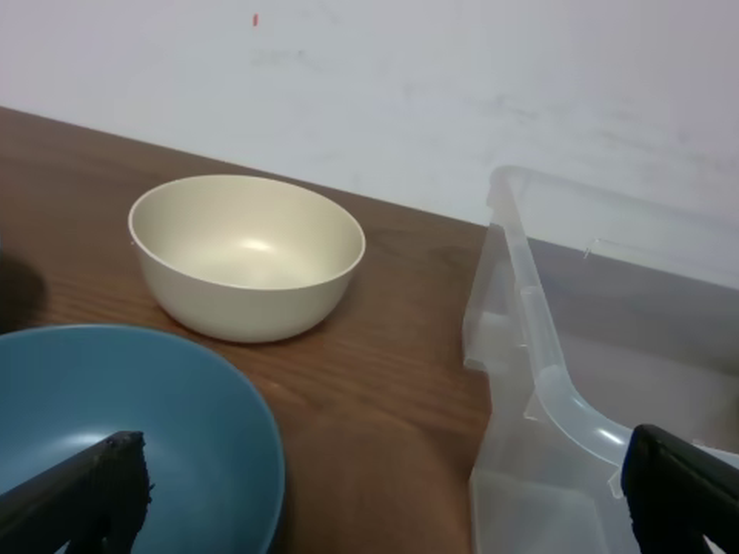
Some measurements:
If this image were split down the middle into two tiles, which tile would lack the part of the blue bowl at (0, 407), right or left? right
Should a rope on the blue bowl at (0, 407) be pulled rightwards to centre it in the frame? yes
